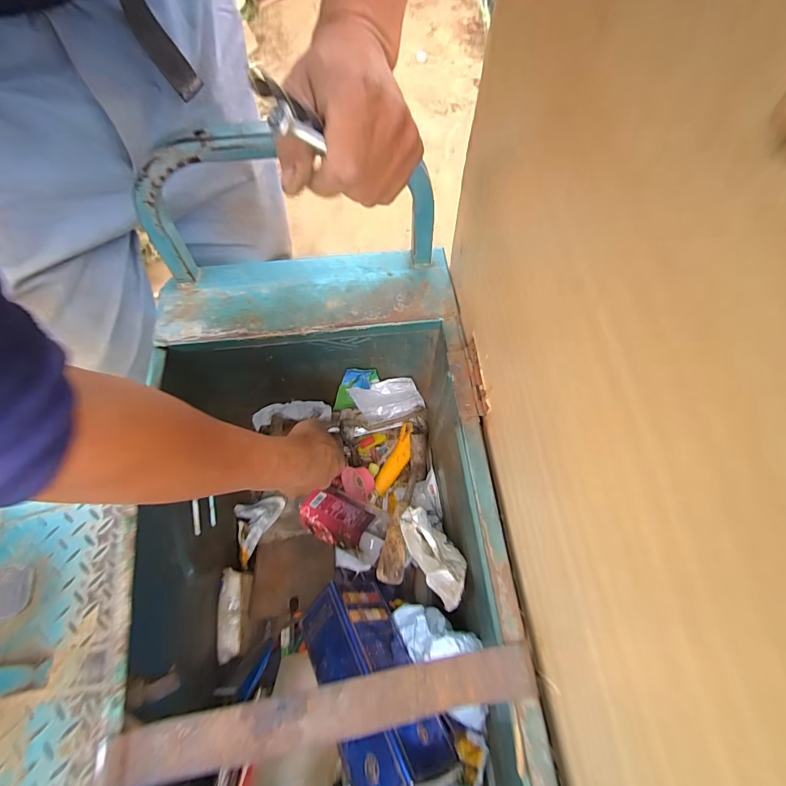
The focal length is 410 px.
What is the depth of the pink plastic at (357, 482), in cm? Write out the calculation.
Edge pixels: (362, 467), (362, 503)
Real size parallel to the image plane ≈ 5.8 cm
Size in pixels = 503 - 467 = 36 px
Distance = focal length * real size / size in pixels = 410 * 5.8 / 36 = 66.1 cm
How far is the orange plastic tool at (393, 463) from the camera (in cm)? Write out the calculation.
Edge pixels: (412, 425), (377, 494)
Real size parallel to the image plane ≈ 12.8 cm
Size in pixels = sqrt((412 - 377)^2 + (494 - 425)^2) = 77 px
Distance = focal length * real size / size in pixels = 410 * 12.8 / 77 = 68.2 cm
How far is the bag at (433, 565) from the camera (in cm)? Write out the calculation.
Edge pixels: (403, 513), (462, 597)
Real size parallel to the image plane ≈ 12.3 cm
Size in pixels = sqrt((462 - 403)^2 + (597 - 513)^2) = 103 px
Distance = focal length * real size / size in pixels = 410 * 12.3 / 103 = 49.0 cm
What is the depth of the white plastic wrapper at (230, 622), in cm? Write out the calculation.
Edge pixels: (230, 568), (228, 662)
Real size parallel to the image plane ≈ 11.4 cm
Size in pixels = sqrt((230 - 228)^2 + (662 - 568)^2) = 94 px
Distance = focal length * real size / size in pixels = 410 * 11.4 / 94 = 49.7 cm
